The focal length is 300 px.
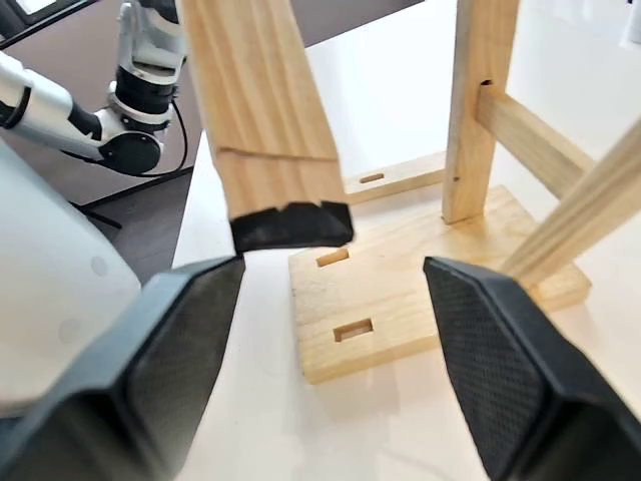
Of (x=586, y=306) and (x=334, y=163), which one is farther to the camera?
(x=586, y=306)

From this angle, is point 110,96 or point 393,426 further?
point 110,96

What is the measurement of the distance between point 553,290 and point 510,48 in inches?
6.85

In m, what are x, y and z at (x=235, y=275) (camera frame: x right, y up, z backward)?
(-0.028, -0.006, -0.093)

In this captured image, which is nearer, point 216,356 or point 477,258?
point 216,356

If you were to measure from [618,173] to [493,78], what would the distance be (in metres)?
0.138

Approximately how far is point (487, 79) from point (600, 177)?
133mm

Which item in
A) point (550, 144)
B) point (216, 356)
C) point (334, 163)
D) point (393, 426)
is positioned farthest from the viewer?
point (393, 426)

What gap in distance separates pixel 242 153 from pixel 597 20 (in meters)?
0.710

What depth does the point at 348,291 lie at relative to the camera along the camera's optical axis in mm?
278

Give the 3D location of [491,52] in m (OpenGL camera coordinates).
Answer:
(0.110, 0.135, -0.203)

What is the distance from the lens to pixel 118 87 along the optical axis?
34.4 cm

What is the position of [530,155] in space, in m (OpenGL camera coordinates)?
(0.123, 0.059, -0.183)

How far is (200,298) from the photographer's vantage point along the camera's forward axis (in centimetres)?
7.2

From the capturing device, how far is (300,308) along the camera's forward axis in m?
0.279

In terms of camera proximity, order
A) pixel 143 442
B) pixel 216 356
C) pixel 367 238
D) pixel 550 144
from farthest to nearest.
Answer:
pixel 367 238
pixel 550 144
pixel 216 356
pixel 143 442

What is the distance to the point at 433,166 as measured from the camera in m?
0.354

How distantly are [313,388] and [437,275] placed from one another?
0.204 meters

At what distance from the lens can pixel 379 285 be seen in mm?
274

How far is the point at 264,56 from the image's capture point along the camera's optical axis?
0.369 ft

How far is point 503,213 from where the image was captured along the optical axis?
0.283 metres

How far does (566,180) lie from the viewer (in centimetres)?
16.2

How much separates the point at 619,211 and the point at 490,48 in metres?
0.140
